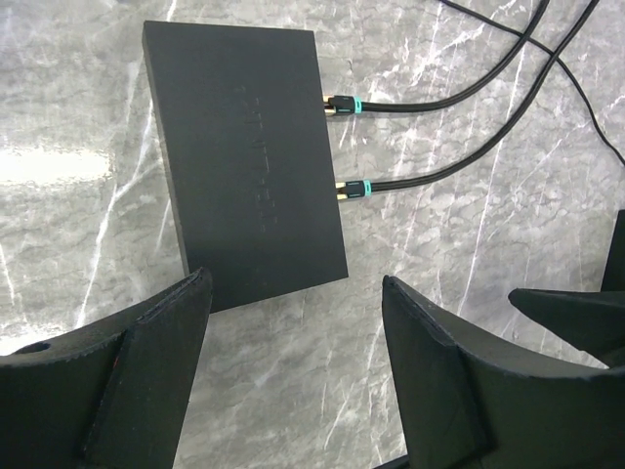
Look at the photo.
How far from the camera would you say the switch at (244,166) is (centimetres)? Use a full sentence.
The switch at (244,166) is at a depth of 21.7 cm.
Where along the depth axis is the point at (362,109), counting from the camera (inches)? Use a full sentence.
The range from the camera to the point at (362,109) is 10.9 in.
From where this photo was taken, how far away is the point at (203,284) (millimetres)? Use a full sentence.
The point at (203,284) has a depth from the camera of 141 mm.
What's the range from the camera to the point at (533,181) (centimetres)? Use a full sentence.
In camera coordinates, the point at (533,181) has a depth of 37.4 cm.
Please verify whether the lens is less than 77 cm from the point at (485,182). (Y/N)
Y
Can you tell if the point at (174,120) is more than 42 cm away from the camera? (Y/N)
N
